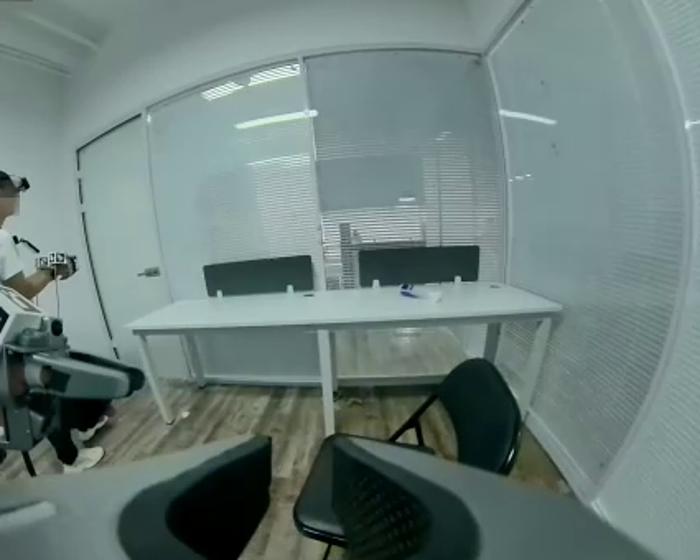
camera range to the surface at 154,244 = 1.6 meters
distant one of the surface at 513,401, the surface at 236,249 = the surface at 236,249
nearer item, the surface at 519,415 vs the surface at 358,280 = the surface at 519,415
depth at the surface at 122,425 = 1.1 meters
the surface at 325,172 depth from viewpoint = 1.6 meters
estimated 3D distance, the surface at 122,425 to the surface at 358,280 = 2.0 meters
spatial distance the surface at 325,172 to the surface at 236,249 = 0.8 meters
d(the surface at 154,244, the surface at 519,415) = 2.3 meters
